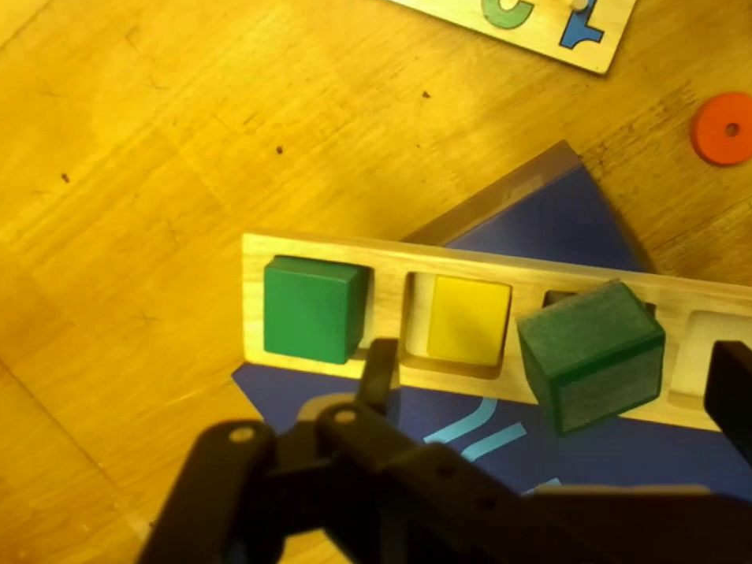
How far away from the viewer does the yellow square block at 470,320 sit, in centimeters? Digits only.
21.4
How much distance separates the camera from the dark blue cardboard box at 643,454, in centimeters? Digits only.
23.5
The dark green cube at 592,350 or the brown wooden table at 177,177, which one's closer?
dark green cube
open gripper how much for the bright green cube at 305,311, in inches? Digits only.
1.4
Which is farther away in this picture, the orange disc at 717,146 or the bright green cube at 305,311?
orange disc
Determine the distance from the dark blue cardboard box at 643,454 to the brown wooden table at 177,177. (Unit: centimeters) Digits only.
30.2
